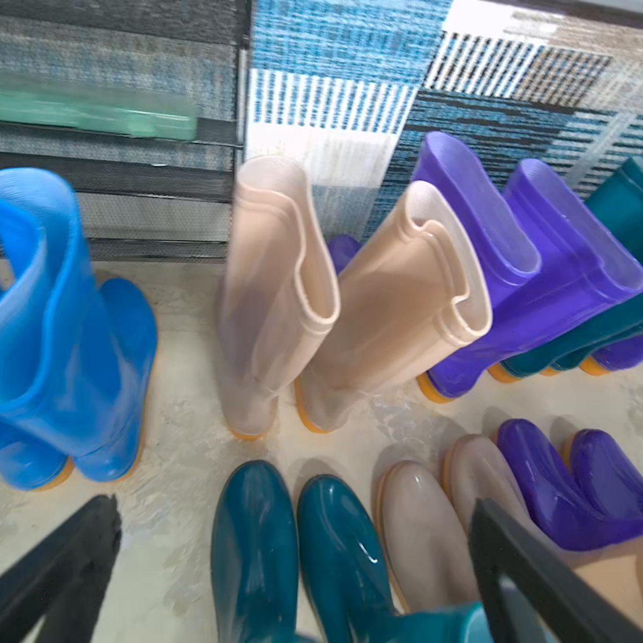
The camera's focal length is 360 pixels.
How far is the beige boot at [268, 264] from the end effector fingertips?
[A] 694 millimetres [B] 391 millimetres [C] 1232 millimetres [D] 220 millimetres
[D]
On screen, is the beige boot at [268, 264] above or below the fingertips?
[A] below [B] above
[B]
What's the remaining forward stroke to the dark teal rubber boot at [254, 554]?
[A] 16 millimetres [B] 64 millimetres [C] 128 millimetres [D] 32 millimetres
[C]
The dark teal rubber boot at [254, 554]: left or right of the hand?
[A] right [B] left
[B]
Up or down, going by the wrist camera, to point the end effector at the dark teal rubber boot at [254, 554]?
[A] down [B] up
[A]
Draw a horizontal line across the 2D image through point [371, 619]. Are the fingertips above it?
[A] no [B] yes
[B]
